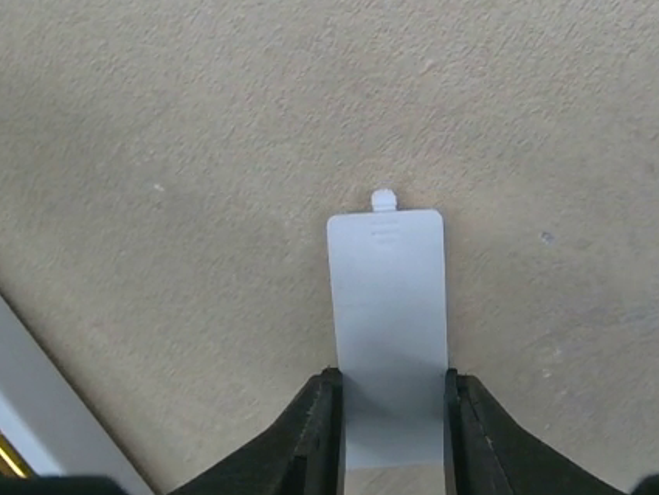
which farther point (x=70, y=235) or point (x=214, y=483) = point (x=70, y=235)
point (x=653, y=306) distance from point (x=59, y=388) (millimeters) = 139
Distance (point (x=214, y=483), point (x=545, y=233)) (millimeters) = 91
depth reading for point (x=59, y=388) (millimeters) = 164
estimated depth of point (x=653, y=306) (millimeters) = 146
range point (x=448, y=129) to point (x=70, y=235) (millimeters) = 87
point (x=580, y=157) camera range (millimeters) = 137
